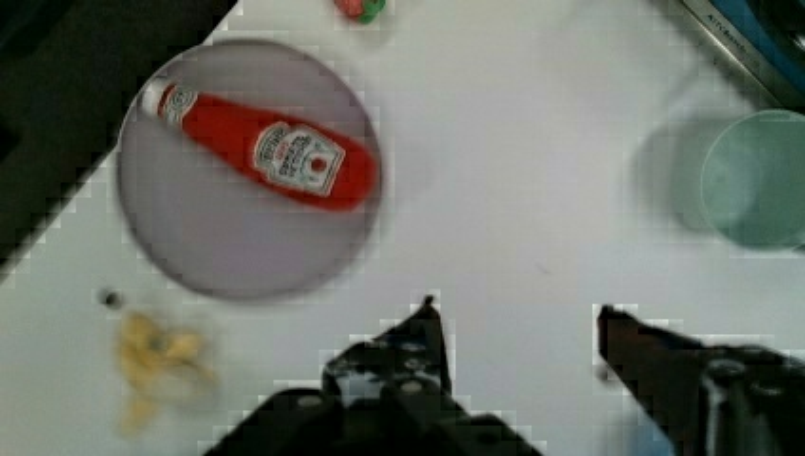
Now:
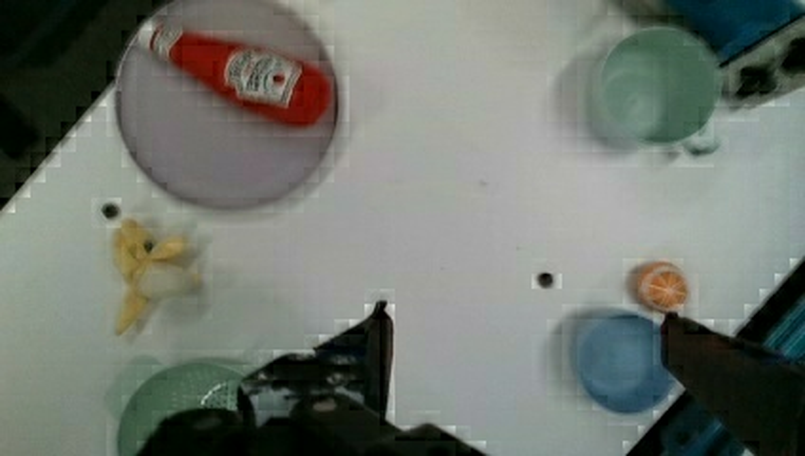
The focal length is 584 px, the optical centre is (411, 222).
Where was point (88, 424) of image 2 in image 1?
out of view
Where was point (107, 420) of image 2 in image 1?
out of view
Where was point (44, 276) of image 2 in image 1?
out of view
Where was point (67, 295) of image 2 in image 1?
out of view
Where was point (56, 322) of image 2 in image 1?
out of view
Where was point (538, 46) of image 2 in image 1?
out of view
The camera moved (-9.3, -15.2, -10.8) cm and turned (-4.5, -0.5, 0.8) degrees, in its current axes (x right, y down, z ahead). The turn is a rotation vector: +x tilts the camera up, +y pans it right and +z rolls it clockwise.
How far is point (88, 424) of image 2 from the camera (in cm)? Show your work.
Match in image 1: out of view, so can't triangulate
Depth by eye ≈ 64.8 cm
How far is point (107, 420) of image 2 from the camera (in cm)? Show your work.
Match in image 1: out of view, so can't triangulate
Depth by eye ≈ 64.9 cm
